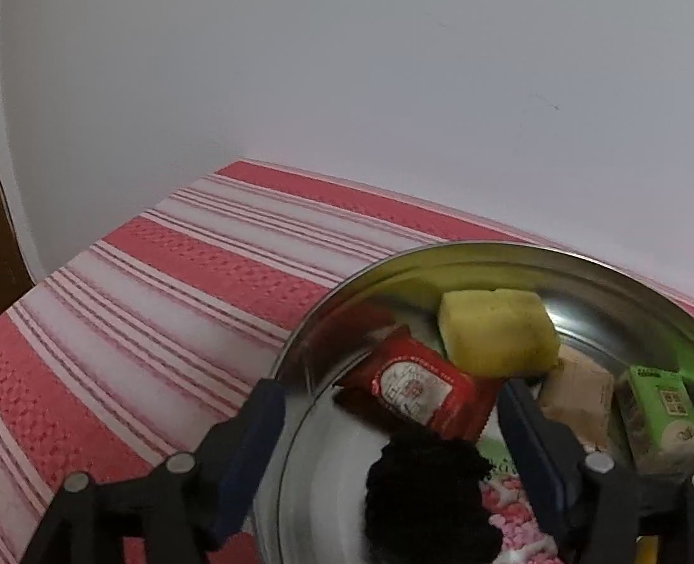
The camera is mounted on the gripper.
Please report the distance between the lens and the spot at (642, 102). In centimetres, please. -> Approximately 26.1 cm.
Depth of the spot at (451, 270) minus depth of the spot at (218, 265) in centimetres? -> Approximately -8.2 cm.
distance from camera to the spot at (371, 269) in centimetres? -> Approximately 19.0 cm.
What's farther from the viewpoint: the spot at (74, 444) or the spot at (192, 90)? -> The spot at (192, 90).
